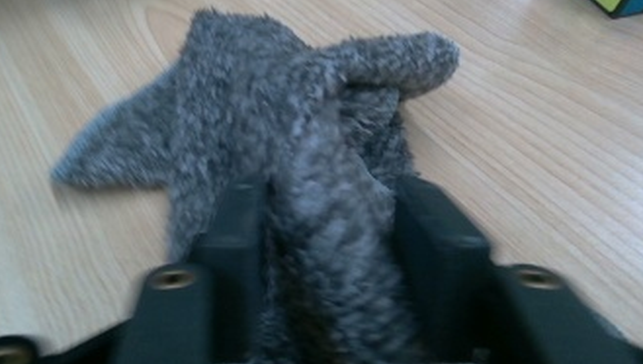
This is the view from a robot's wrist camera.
How far from point x=251, y=200 is point x=511, y=182? [metres] Leave out the unit.
Answer:
0.115
Need to know if point x=163, y=149 is further from the camera than point x=563, y=12. (yes/no)
Answer:
No
How far does the camera sit from point x=511, y=182? [metres] Leave out the unit.
Answer:
0.164
Point x=163, y=149 from point x=563, y=12, distance? [metres] Leave out the unit.
Answer:
0.212
At what distance from the camera does point x=602, y=239 appear? [metres] Leave out the unit.
Answer:
0.152
How far is point x=143, y=273 located from point x=428, y=122? [metres] Leave out the unit.
Answer:
0.125
distance from camera to point x=428, y=122? [metres] Leave out the unit.
Answer:
0.180
Is point x=143, y=273 further back in the scene than point x=251, y=200? (yes/no)
Answer:
Yes
